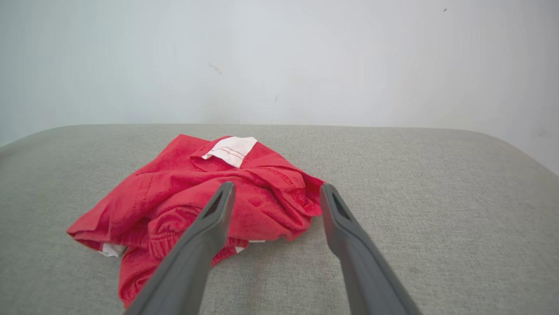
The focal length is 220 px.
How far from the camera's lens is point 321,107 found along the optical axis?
0.58m

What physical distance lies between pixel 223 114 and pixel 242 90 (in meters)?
0.10

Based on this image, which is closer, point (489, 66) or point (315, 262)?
point (315, 262)

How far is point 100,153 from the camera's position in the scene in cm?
32.4

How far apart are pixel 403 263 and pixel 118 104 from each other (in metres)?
0.83

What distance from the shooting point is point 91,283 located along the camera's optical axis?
0.525ft

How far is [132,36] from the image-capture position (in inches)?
22.05

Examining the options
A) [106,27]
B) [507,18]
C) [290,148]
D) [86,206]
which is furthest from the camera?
[106,27]

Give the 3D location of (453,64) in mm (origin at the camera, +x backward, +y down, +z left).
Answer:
(-487, -213, -399)

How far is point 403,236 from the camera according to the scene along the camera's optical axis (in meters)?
0.19

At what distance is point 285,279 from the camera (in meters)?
0.16

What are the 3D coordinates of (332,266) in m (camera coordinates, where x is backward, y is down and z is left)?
(-0.166, 0.083, -0.040)

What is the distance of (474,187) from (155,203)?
0.32m

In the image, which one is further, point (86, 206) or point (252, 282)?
point (86, 206)

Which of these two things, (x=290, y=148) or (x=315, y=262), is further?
(x=290, y=148)

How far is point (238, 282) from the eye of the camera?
6.17 inches

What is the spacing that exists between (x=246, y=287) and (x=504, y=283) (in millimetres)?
192

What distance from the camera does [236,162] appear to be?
199 millimetres

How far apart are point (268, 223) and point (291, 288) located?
0.05 m

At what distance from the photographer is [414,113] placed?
554 mm

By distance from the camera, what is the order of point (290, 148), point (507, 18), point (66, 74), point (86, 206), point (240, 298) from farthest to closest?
point (66, 74), point (507, 18), point (290, 148), point (86, 206), point (240, 298)

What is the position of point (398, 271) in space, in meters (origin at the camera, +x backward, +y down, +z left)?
(-0.163, 0.086, -0.090)

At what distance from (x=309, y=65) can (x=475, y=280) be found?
501 mm
